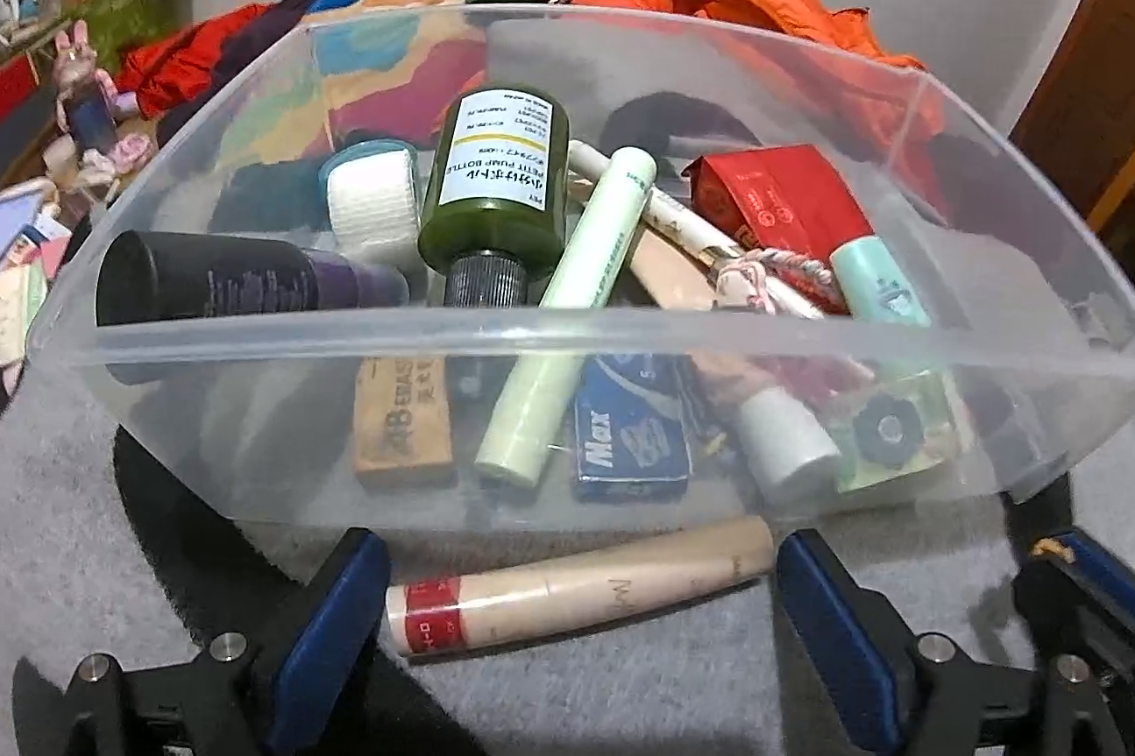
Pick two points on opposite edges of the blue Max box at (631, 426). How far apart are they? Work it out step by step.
Actual size ≈ 1.7 cm
Edge pixels: (575, 428), (684, 426)
Apparent size = √((684 - 575)² + (428 - 426)²) = 109 px
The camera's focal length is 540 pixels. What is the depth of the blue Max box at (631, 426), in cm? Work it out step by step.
Depth = focal length × actual size / apparent size = 540 × 1.7 / 109 = 8.4 cm
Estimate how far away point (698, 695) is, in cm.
10.2
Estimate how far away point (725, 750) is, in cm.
9.5
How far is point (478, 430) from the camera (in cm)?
7.8
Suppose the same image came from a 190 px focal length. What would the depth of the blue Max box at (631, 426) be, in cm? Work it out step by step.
Depth = focal length × actual size / apparent size = 190 × 1.7 / 109 = 3.0 cm
